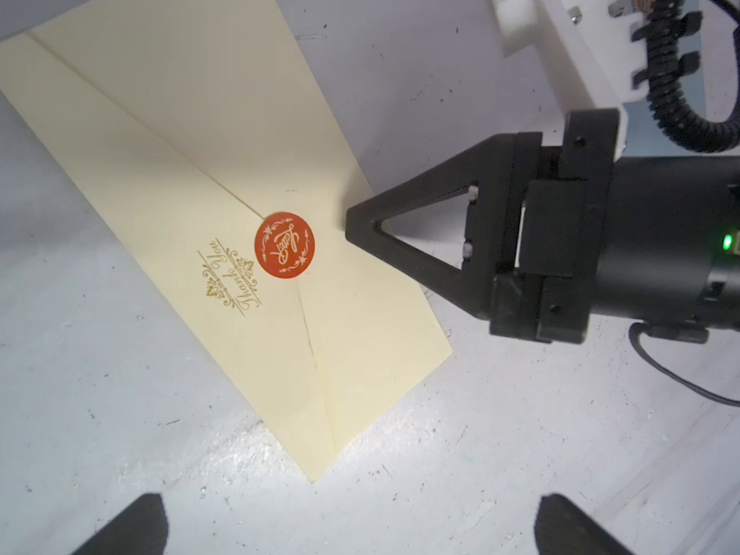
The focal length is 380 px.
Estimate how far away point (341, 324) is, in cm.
20.2
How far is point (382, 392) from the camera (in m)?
0.22
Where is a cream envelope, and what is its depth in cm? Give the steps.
Pixel: (165, 90)
Endpoints: (143, 268), (333, 117)
Span in the image = sqrt((333 - 143)^2 + (268 - 117)^2) = 243 px
Actual span: about 10.9 cm
Distance = focal length * actual span / span in the image = 380 * 10.9 / 243 = 17.0 cm
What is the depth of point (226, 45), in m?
0.16
